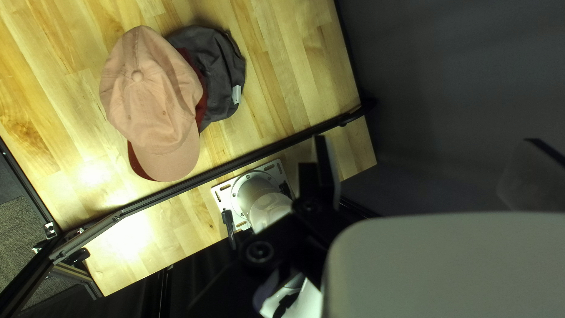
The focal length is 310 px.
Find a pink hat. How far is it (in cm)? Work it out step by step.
Position in the image: (150, 83)
Edge pixels: (118, 130), (196, 75)
Span in the image = √((196 - 118)² + (130 - 75)²) = 95 px
Real span ≈ 16.6 cm
Distance = focal length × real span / span in the image = 310 × 16.6 / 95 = 54.2 cm
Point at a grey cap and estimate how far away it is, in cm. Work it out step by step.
Position in the image: (209, 43)
Edge pixels: (196, 25), (230, 116)
Span in the image = √((230 - 196)² + (116 - 25)²) = 97 px
Real span ≈ 18.7 cm
Distance = focal length × real span / span in the image = 310 × 18.7 / 97 = 59.8 cm
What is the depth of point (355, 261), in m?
0.07
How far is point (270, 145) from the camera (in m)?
0.75
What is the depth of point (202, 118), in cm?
59.6
